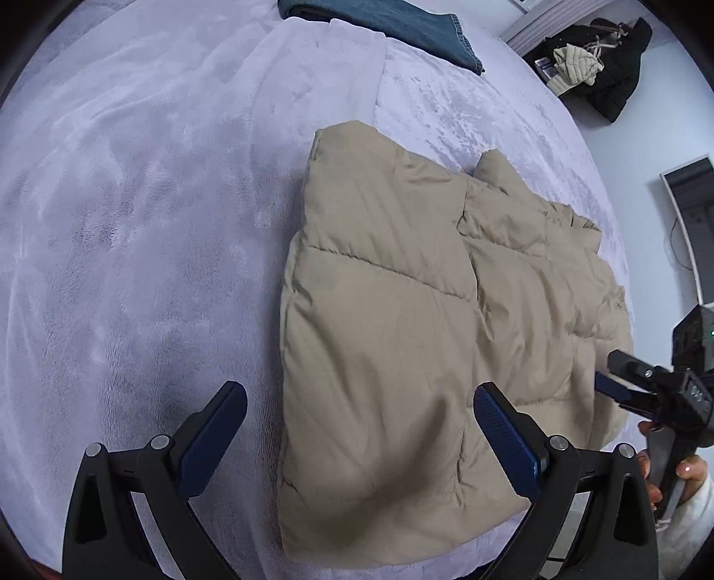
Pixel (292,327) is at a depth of 114 millimeters.
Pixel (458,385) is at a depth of 131 millimeters.
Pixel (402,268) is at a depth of 135 millimeters.
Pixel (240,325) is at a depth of 155 millimeters.
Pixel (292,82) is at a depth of 199 millimeters.
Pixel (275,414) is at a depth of 151 millimeters.
